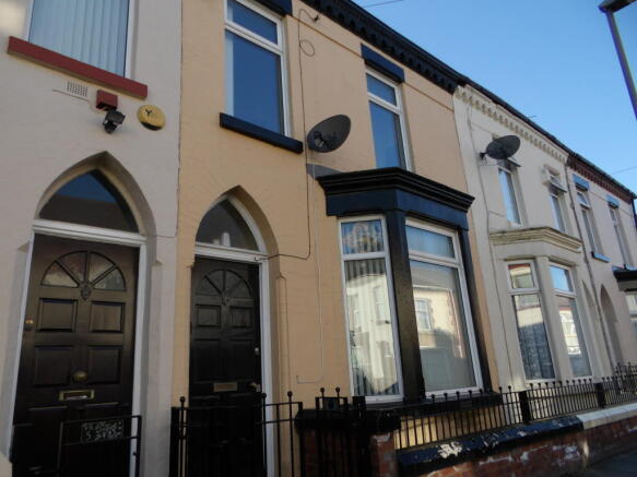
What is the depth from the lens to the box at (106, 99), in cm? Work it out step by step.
Edges: (95, 100), (118, 100)
Real size parallel to the image plane ≈ 19.4 cm
Size in pixels = 118 − 95 = 23 px
Focal length ≈ 440 px
Distance = focal length × real size / size in pixels = 440 × 19.4 / 23 = 371.1 cm
